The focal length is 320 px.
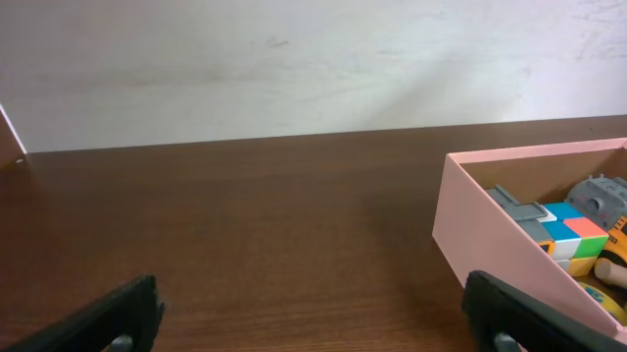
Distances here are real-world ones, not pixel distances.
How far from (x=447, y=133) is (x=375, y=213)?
294mm

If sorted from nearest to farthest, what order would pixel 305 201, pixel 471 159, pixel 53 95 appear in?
pixel 471 159, pixel 305 201, pixel 53 95

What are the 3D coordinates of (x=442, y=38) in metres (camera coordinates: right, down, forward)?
(0.225, -0.239, 0.552)

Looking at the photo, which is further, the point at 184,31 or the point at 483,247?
the point at 184,31

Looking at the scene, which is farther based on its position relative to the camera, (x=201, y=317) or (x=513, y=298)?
(x=201, y=317)

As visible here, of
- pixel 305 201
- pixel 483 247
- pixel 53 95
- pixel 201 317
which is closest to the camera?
pixel 483 247

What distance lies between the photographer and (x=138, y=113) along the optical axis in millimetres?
603

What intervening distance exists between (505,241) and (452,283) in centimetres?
8.8

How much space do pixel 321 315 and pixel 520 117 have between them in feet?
1.92

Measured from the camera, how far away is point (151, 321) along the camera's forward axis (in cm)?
9.0

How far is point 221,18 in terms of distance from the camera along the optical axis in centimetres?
52.7

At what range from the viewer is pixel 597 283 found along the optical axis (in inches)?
11.28

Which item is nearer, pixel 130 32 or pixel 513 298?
pixel 513 298

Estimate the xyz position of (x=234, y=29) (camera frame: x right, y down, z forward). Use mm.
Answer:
(-132, -247, 536)

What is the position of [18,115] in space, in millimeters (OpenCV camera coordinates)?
(-555, -114, 599)

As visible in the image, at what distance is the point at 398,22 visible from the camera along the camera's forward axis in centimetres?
53.8

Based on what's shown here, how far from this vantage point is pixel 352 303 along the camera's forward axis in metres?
0.29

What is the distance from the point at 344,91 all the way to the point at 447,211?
34.5cm

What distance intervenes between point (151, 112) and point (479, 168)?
1.850 feet

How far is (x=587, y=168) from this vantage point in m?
0.32

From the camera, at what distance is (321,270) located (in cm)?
32.5

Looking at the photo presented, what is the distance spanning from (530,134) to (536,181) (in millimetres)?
306

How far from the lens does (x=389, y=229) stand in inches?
14.68
